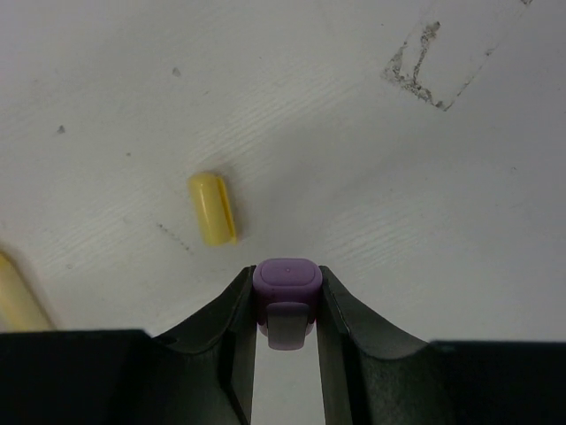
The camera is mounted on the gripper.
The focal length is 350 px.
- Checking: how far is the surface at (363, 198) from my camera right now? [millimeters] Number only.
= 210
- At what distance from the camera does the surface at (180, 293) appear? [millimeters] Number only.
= 221
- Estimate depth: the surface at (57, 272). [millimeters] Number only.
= 217
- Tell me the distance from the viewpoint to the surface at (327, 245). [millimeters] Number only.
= 215
